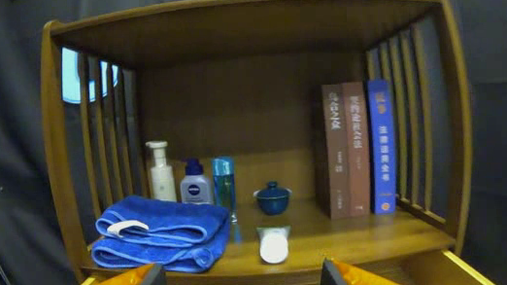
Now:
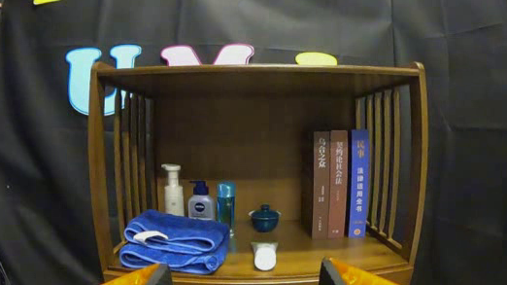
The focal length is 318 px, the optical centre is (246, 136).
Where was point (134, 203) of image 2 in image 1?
[116, 191]
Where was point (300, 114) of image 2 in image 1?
[304, 72]
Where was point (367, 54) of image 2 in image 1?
hidden
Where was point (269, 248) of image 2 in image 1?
[279, 234]
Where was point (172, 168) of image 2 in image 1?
[157, 145]
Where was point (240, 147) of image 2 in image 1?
[238, 117]
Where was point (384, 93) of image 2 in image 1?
[400, 36]
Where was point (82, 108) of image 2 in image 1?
[67, 96]
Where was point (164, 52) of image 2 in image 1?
hidden
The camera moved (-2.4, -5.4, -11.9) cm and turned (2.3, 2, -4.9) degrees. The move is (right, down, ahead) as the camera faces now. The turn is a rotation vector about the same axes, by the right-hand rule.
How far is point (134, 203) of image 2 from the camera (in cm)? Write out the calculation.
Match in image 1: (116, 191)
Lens distortion: too large to triangulate
Depth ≈ 65.1 cm
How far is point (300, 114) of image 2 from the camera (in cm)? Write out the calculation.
Match in image 1: (304, 72)
Lens distortion: too large to triangulate
Depth ≈ 82.2 cm
